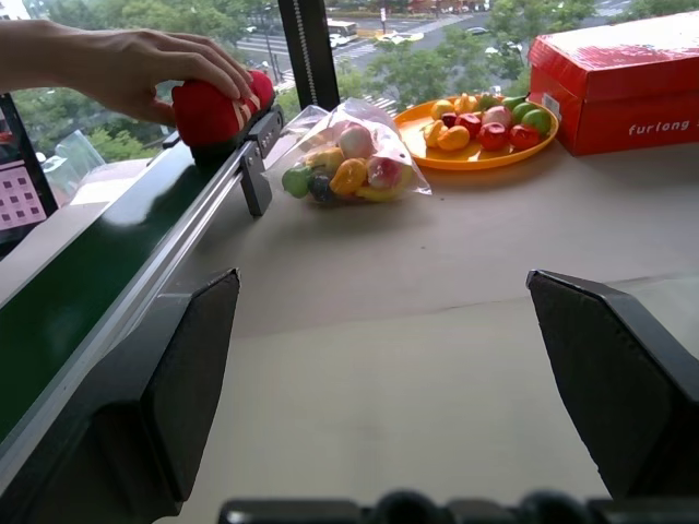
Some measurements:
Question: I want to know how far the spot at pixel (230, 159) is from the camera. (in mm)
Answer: 400 millimetres

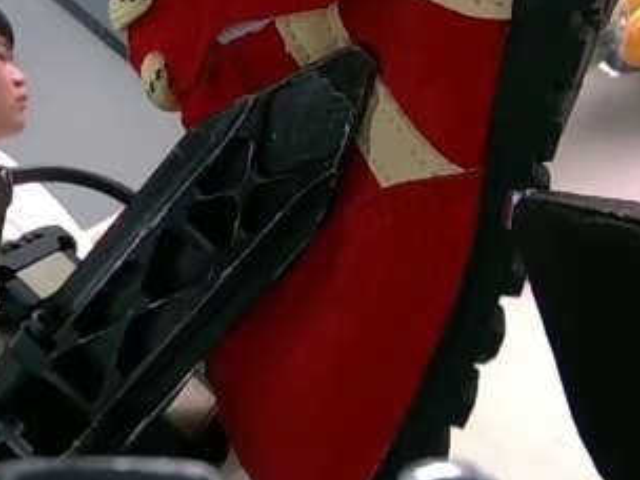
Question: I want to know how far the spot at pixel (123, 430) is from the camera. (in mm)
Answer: 131 millimetres

